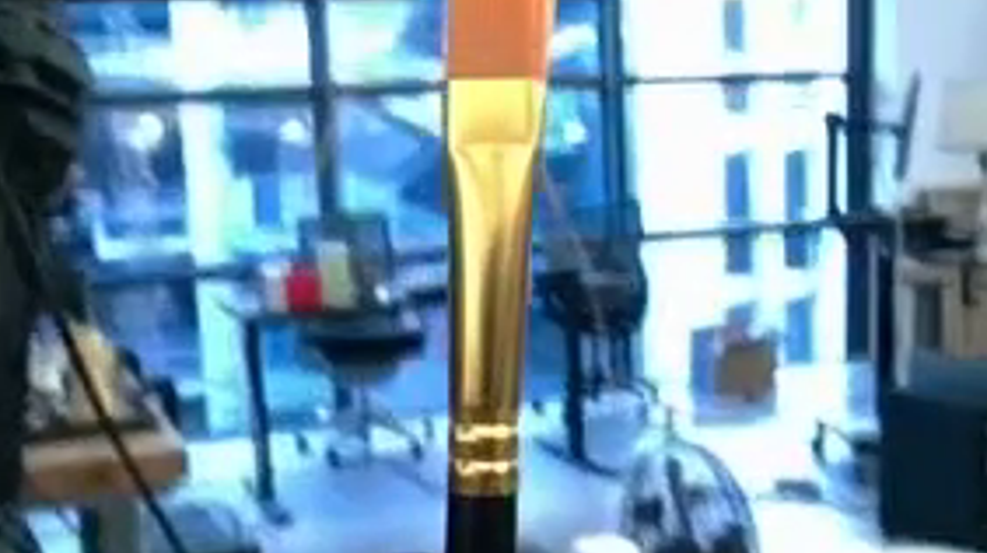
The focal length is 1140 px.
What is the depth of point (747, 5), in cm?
484.8
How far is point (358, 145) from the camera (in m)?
4.59
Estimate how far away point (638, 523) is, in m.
2.44
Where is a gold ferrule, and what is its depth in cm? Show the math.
Pixel: (498, 110)
Endpoints: (495, 82), (495, 495)
Apparent size = 495 - 82 = 413 px
True size: about 3.4 cm
Distance from the camera = focal length * true size / apparent size = 1140 * 3.4 / 413 = 9.4 cm
